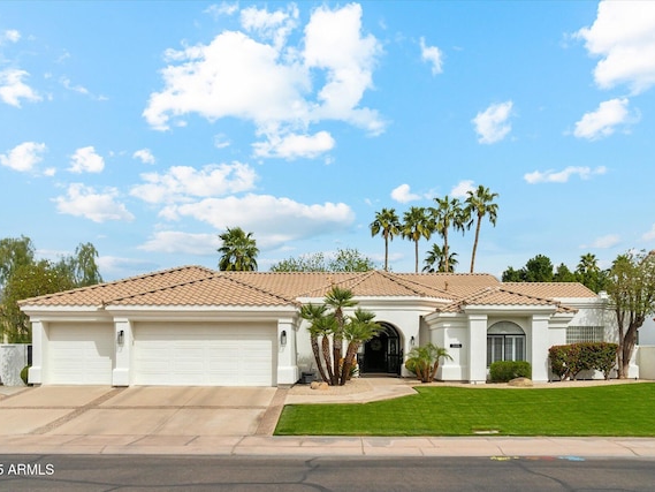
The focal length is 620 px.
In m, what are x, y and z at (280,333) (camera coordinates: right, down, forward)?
(-1.82, 3.38, 23.79)

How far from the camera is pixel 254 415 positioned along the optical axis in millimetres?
18656

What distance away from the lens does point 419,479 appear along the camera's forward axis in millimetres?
11421

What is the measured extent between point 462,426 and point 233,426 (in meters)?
6.37

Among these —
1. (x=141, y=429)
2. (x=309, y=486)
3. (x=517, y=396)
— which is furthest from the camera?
(x=517, y=396)

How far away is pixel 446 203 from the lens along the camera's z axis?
2441 inches

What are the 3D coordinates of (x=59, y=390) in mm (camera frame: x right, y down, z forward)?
(-10044, 5394, 23249)

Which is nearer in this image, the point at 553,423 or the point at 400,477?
the point at 400,477

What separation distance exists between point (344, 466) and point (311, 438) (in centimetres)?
309

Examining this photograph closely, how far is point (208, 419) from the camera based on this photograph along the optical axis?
716 inches

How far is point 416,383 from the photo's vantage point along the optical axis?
2602cm

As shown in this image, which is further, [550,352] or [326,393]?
[550,352]

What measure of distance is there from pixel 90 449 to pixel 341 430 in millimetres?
6169

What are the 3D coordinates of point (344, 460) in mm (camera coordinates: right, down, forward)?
(369, 4562, 13096)

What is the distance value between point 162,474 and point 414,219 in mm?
53077

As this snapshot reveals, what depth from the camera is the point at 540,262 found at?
219ft

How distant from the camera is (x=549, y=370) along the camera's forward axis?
2666cm

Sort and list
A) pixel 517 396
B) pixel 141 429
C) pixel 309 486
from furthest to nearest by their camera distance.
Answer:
1. pixel 517 396
2. pixel 141 429
3. pixel 309 486

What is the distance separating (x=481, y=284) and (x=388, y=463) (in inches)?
1012

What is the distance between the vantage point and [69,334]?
24.7 meters

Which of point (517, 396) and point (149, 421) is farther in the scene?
point (517, 396)

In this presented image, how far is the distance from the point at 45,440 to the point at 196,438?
3764 millimetres

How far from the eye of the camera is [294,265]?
7028 centimetres
